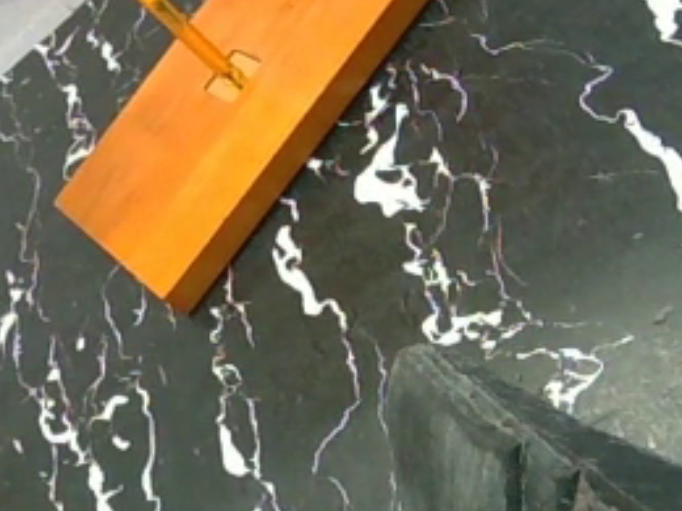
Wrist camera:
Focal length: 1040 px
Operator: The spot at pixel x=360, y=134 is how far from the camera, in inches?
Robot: 18.6 in
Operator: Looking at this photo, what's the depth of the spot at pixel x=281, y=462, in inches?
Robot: 16.2 in
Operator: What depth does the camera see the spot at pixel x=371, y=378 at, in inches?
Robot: 16.1 in
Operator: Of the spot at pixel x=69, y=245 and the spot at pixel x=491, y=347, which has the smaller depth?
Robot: the spot at pixel x=491, y=347
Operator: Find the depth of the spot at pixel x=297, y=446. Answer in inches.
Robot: 16.2 in
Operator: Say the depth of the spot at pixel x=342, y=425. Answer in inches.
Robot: 15.9 in
